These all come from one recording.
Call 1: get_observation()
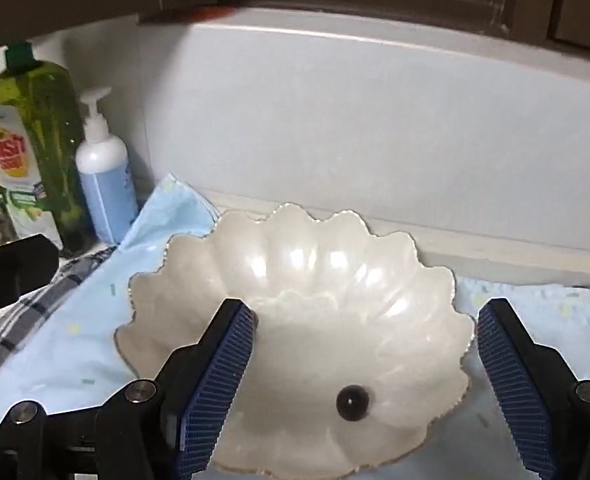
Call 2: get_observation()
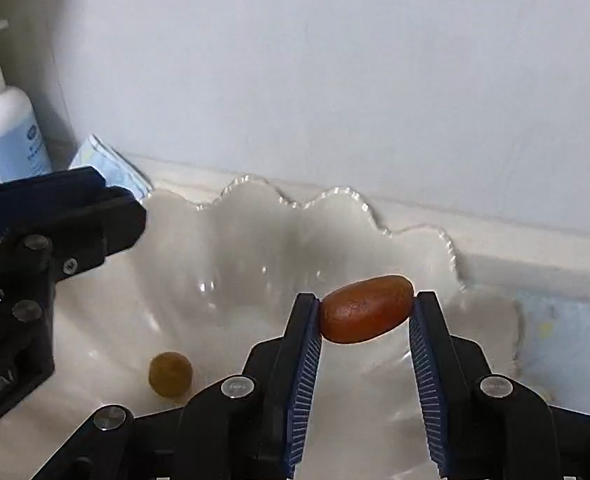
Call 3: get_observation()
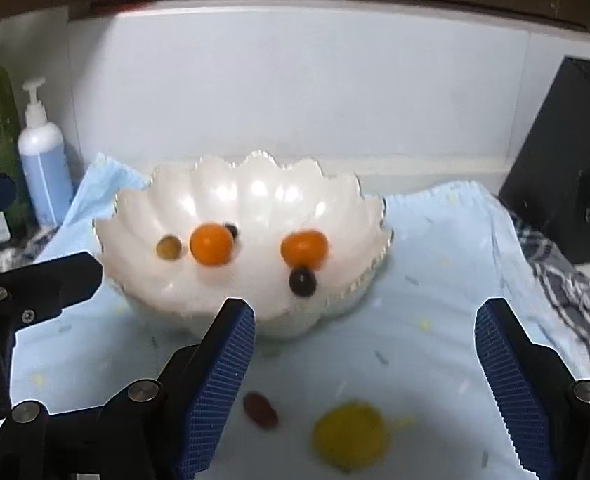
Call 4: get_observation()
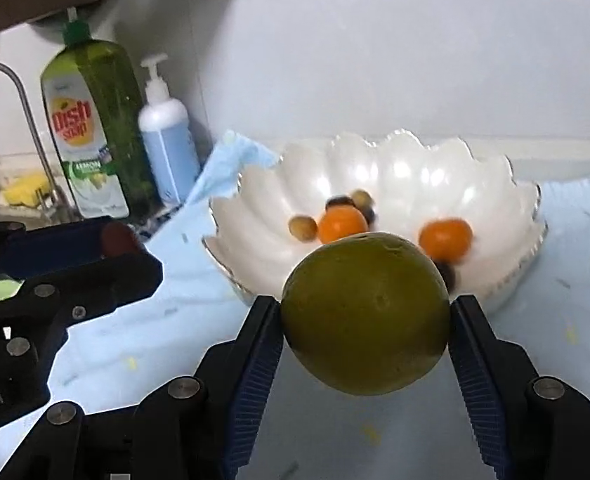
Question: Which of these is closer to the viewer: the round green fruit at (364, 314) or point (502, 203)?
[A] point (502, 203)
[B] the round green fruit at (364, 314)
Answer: B

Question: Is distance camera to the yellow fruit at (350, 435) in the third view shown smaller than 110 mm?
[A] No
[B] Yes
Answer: A

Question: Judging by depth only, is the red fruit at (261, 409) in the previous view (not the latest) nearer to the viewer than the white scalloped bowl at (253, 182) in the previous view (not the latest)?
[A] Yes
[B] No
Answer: A

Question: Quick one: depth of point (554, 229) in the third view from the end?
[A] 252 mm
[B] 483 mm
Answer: A

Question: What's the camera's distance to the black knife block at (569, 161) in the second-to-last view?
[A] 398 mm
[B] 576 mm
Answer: A

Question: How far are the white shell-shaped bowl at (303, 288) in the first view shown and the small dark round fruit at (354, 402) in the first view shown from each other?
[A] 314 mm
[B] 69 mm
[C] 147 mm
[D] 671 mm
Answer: C

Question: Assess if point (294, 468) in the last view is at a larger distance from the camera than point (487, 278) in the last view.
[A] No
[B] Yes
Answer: A

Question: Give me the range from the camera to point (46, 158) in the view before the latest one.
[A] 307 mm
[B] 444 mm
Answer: B

